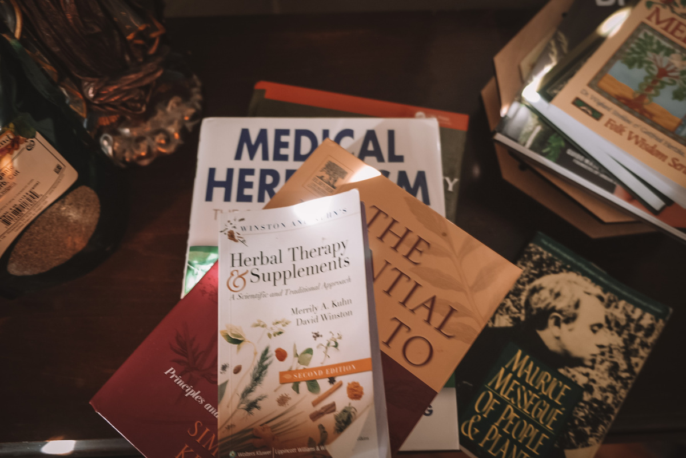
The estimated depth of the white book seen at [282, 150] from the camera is 0.395 m.
